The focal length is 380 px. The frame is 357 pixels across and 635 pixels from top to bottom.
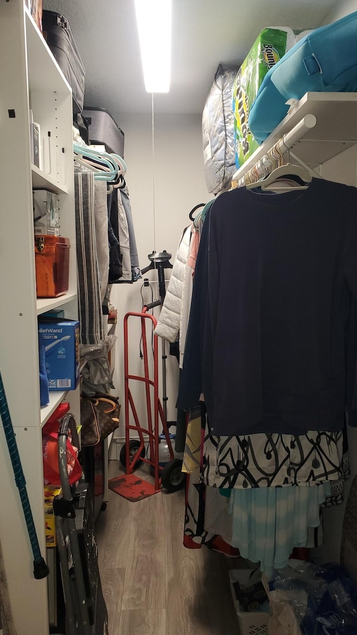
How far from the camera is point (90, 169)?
1790 mm

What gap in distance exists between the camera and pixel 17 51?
0.95m

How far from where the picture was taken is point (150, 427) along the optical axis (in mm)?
2840

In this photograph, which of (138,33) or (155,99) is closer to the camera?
(138,33)

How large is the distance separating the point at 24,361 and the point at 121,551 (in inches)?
59.5

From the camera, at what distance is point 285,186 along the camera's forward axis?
1.37m

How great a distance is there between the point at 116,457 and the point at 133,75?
2693mm

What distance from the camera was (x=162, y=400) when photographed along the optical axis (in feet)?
10.1

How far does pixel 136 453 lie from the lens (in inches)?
115

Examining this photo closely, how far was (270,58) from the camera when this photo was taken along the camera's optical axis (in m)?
1.47

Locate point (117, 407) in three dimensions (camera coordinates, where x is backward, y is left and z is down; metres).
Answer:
(-2.09, 0.34, 0.49)

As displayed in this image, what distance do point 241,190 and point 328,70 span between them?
0.36 m

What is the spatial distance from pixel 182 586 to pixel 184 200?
97.4 inches

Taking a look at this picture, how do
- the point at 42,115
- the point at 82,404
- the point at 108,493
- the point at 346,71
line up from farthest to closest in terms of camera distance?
the point at 108,493
the point at 82,404
the point at 42,115
the point at 346,71

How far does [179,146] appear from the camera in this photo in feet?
9.55

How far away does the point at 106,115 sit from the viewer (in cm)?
227

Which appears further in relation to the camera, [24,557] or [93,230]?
[93,230]

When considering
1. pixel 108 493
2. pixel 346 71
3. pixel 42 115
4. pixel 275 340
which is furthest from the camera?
pixel 108 493

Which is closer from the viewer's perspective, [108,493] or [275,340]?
[275,340]

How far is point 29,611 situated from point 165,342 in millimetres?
1960

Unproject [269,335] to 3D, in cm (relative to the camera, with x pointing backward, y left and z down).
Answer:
(-120, -28, 6)

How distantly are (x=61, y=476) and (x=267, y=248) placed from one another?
2.99ft

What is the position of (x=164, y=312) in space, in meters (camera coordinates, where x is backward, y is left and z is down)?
(-2.24, 0.08, -0.03)
